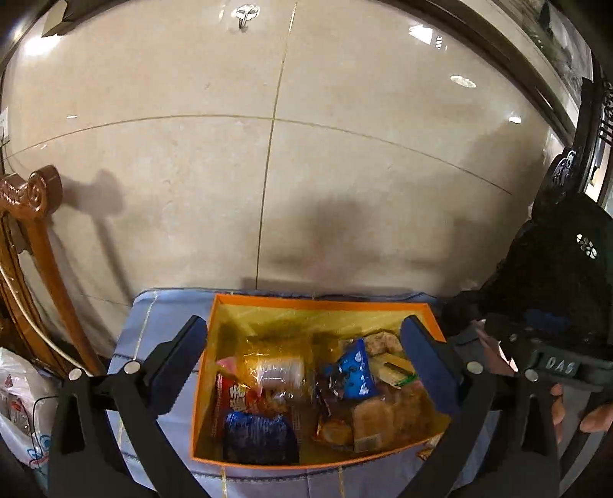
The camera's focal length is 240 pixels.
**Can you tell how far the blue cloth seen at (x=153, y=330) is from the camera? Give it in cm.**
33.3 centimetres.

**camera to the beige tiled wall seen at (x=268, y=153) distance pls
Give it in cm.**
27.4 centimetres.

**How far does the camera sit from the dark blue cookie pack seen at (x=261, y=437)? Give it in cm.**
20.1 centimetres.

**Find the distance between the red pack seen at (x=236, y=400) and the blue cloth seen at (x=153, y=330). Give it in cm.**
19.6 centimetres.

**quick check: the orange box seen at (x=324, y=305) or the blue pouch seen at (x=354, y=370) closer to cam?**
The blue pouch.

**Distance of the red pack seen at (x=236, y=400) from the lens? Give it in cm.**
26.0 centimetres.

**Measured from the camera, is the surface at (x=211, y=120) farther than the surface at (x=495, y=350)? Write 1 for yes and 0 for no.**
0

